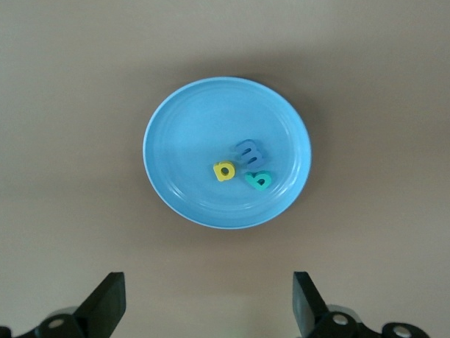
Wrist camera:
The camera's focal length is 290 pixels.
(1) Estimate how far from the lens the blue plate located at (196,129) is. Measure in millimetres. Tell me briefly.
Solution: Maybe 339 mm.
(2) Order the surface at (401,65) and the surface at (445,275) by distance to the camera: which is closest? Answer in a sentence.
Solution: The nearer one is the surface at (401,65).
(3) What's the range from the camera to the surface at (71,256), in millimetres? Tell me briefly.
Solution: About 450 mm.
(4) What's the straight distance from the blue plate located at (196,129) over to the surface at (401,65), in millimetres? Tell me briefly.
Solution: Close to 234 mm.
